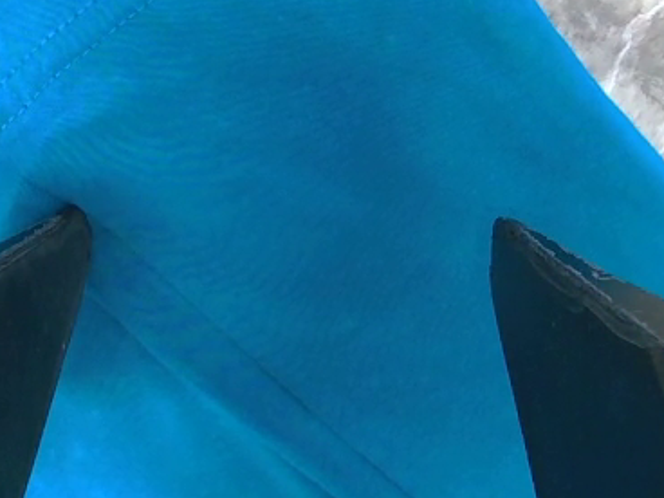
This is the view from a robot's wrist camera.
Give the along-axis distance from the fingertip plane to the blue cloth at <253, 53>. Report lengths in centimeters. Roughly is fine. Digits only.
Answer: 3
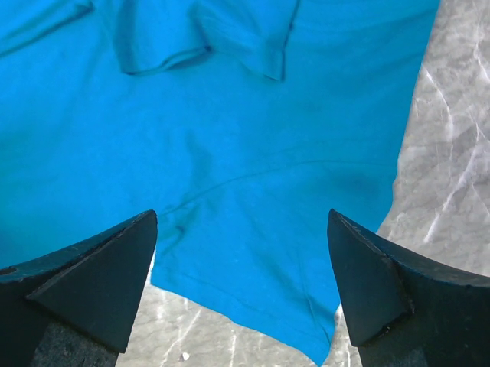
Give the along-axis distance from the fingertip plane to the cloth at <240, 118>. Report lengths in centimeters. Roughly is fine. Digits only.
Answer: 12
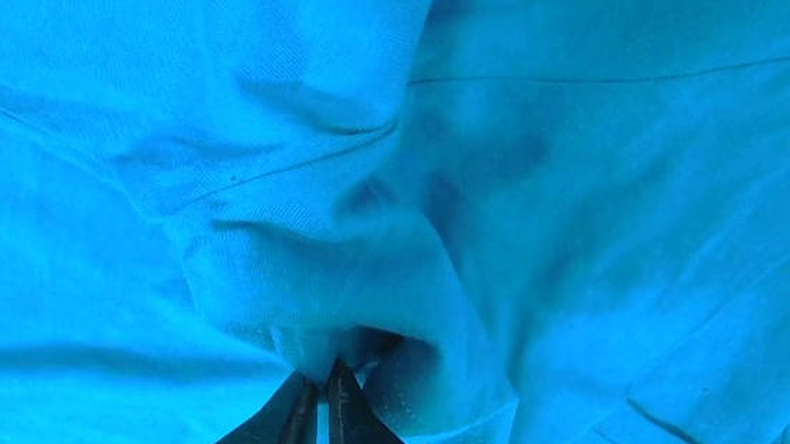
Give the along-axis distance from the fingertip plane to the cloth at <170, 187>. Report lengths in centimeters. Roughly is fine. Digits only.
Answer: 3
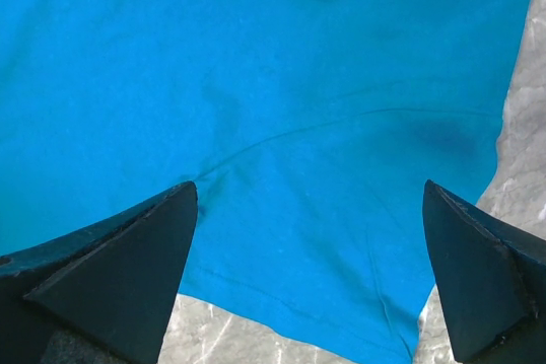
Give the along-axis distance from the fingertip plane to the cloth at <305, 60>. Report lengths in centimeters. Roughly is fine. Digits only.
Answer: 10
